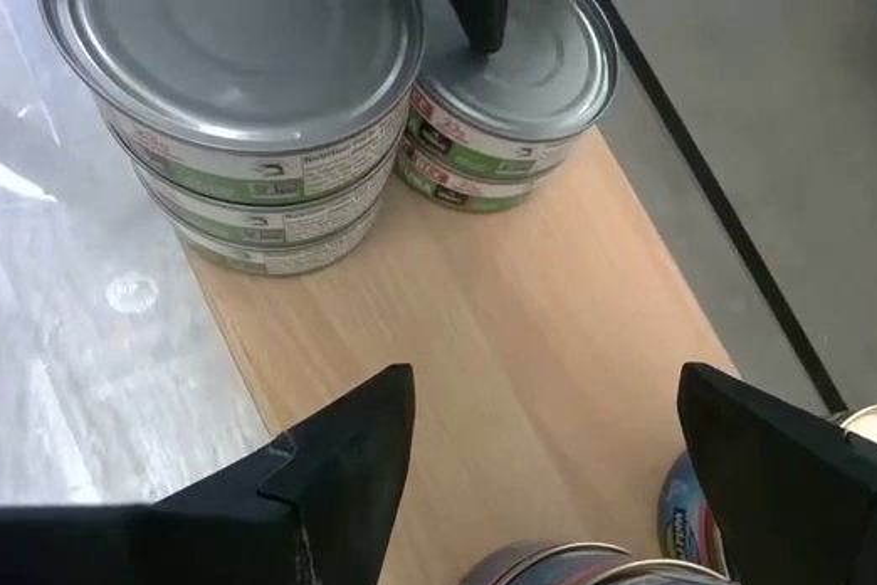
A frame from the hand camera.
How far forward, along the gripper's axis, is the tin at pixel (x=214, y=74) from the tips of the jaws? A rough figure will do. 4cm.
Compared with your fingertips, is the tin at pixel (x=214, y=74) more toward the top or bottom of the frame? Top.
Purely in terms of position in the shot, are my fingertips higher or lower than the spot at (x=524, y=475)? Higher.
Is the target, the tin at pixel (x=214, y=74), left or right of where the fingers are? Left.
